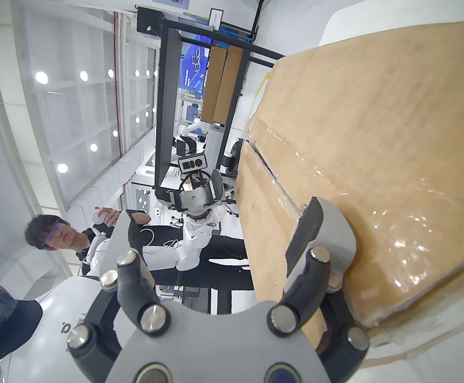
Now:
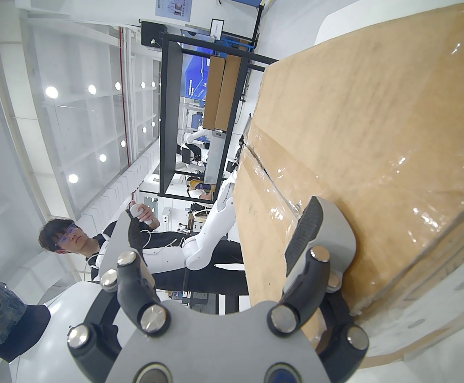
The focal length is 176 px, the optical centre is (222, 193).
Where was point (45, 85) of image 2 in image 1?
[34, 70]
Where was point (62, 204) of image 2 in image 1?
[51, 194]
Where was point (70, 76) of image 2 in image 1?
[61, 61]
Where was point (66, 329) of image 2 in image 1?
[59, 326]
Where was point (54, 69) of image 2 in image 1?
[45, 53]
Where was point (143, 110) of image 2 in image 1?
[136, 99]
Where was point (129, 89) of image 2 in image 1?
[122, 77]
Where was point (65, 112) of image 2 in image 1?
[55, 98]
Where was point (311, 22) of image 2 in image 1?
[313, 17]
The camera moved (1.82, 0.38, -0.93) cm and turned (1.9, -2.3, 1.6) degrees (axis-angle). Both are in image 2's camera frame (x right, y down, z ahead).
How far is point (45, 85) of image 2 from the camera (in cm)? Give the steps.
Same point in image 1: (34, 70)
Lens distortion: too large to triangulate
Depth ~ 275.6 cm
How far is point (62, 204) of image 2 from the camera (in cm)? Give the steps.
Same point in image 1: (51, 194)
Lens distortion: too large to triangulate
Depth ~ 341.6 cm
